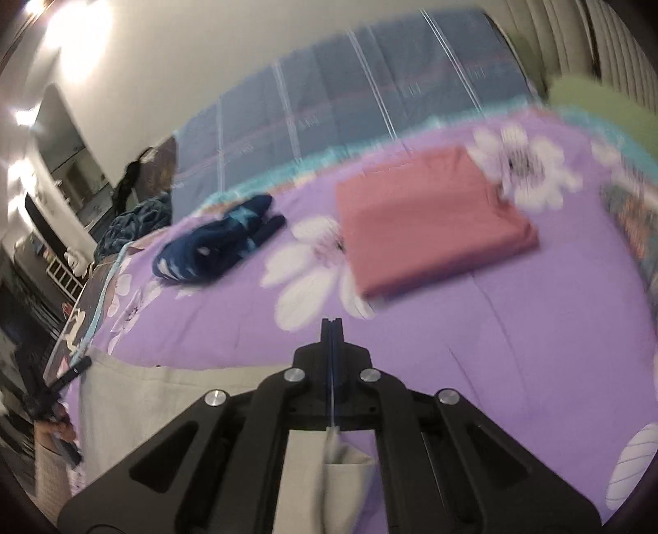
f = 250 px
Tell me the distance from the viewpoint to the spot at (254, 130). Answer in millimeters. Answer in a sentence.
The spot at (254, 130) sits 808 millimeters from the camera.
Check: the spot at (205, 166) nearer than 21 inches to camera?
nope
